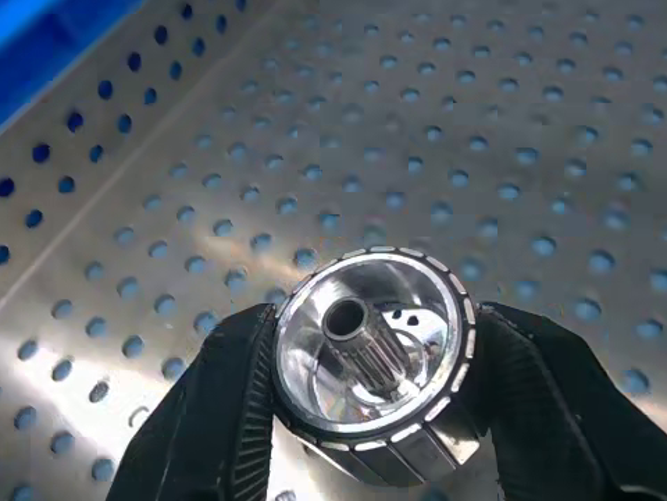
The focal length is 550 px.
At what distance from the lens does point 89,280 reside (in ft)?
0.61

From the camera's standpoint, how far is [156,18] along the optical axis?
0.20 m

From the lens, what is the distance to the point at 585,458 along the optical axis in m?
0.06

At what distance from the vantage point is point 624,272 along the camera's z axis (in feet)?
0.54

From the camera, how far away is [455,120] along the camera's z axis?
210 millimetres

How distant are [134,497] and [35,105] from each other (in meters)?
0.15

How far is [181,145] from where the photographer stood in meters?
0.22

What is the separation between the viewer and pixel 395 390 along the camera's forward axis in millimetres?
95

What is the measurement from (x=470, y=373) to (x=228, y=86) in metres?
0.19

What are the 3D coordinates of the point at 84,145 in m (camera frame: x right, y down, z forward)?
(-0.090, -0.038, 0.194)

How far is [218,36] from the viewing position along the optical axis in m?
0.23

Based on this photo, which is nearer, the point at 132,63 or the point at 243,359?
the point at 243,359

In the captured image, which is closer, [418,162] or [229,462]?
[229,462]

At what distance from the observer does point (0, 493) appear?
15.0 cm

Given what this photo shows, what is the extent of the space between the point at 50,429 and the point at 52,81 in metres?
0.11

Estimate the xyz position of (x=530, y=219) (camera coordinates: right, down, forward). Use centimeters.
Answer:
(6.3, -1.0, 18.0)

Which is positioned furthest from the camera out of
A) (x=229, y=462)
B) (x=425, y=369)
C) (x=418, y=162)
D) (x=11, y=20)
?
(x=418, y=162)

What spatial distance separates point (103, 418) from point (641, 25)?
9.74 inches

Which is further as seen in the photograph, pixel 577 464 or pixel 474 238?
pixel 474 238

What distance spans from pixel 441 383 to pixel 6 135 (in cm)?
15.4

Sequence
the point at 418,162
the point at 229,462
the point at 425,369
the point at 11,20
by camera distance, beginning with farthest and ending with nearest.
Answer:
the point at 418,162 > the point at 11,20 > the point at 425,369 > the point at 229,462

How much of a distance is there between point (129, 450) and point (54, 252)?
0.15m

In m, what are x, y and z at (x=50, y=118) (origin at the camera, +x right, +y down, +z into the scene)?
(-0.094, -0.044, 0.179)
